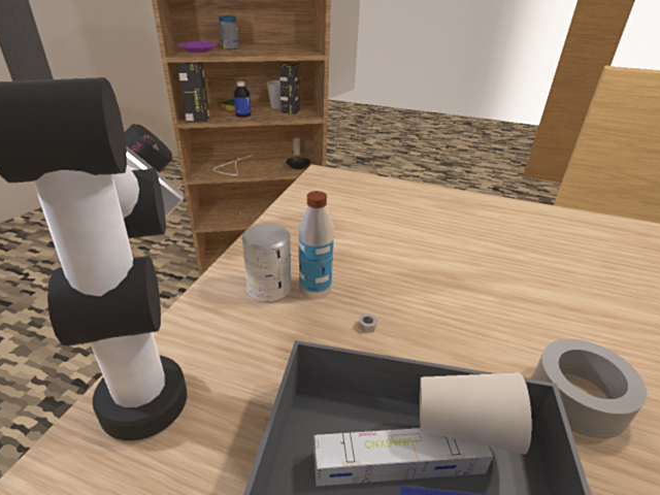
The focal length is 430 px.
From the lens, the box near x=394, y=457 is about forty-five centimetres away.
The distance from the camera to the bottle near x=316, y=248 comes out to sixty-five centimetres.
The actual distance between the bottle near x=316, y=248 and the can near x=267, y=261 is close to eight centimetres.
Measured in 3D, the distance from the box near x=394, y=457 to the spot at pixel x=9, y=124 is forty-five centimetres.
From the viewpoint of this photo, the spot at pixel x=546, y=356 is fifty-six centimetres away.
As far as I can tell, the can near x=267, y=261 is sixty-five centimetres from the camera.
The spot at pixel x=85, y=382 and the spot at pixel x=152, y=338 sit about one hundred thirty-seven centimetres from each other.
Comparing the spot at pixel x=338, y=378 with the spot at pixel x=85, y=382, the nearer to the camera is the spot at pixel x=338, y=378.
